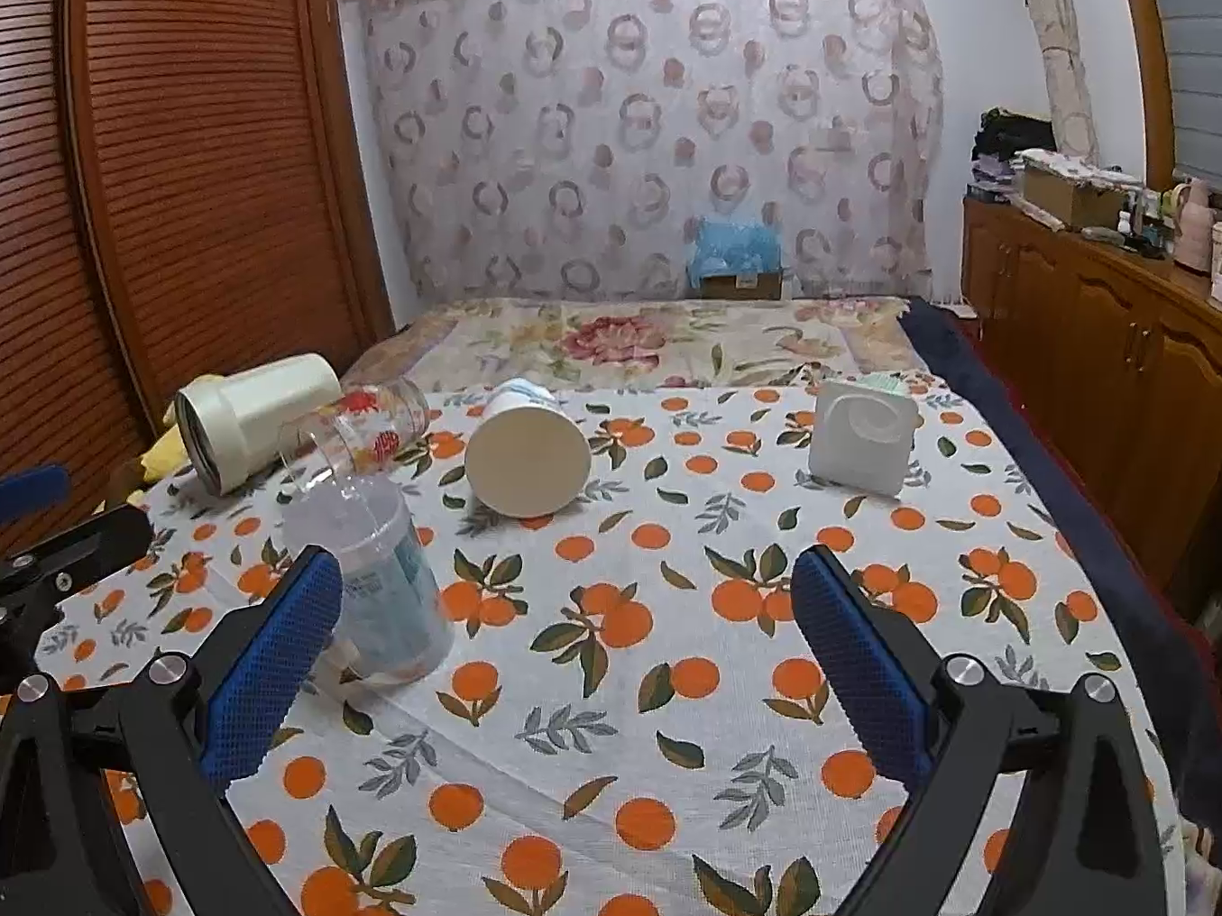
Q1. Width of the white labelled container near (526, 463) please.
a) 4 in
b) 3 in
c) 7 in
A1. b

